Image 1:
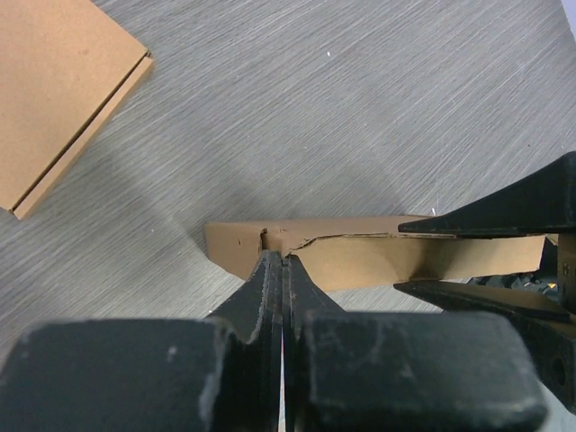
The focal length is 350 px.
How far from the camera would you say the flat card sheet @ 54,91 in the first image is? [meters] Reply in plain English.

From the lens, the flat card sheet @ 54,91 in the first image is about 0.209 m away.

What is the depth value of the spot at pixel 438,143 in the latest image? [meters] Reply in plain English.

The camera is separated from the spot at pixel 438,143 in the latest image by 0.378 m.

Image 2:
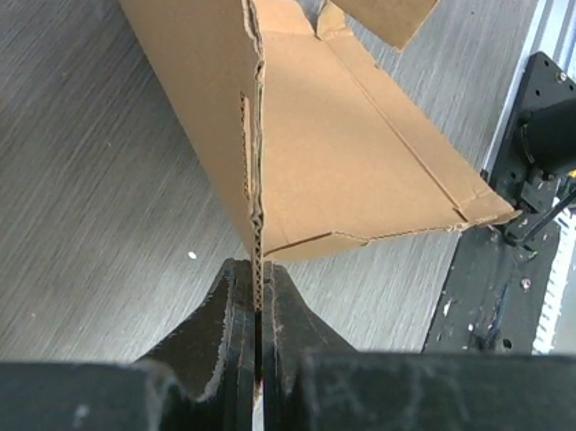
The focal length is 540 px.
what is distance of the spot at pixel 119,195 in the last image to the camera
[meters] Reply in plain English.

The distance between the lens and the spot at pixel 119,195 in the last image is 0.317 m.

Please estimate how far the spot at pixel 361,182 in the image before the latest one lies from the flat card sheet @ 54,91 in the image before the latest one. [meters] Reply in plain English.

The distance separating the spot at pixel 361,182 in the image before the latest one and the flat card sheet @ 54,91 in the image before the latest one is roughly 0.249 m.

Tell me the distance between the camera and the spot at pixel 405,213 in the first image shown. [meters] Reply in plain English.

The spot at pixel 405,213 in the first image shown lies at roughly 0.360 m from the camera.

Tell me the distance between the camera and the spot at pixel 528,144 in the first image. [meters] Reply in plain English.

The camera is separated from the spot at pixel 528,144 in the first image by 0.439 m.

